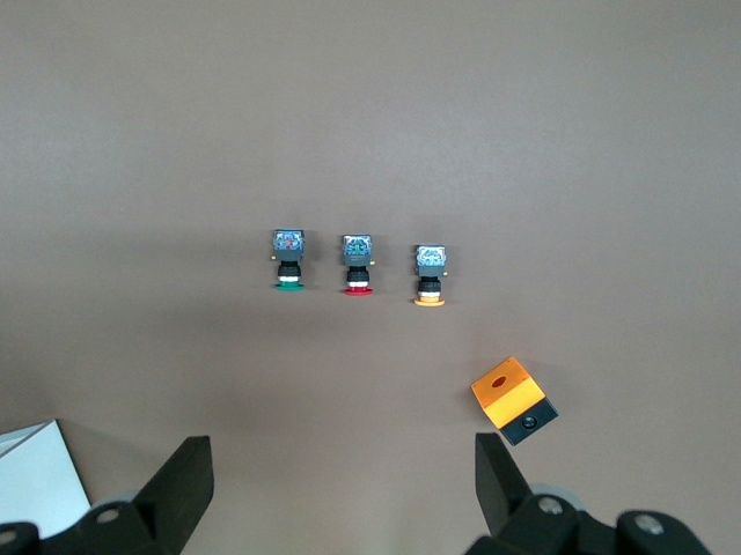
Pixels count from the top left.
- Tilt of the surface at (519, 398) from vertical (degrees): 82
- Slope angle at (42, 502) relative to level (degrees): 88
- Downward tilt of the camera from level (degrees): 80
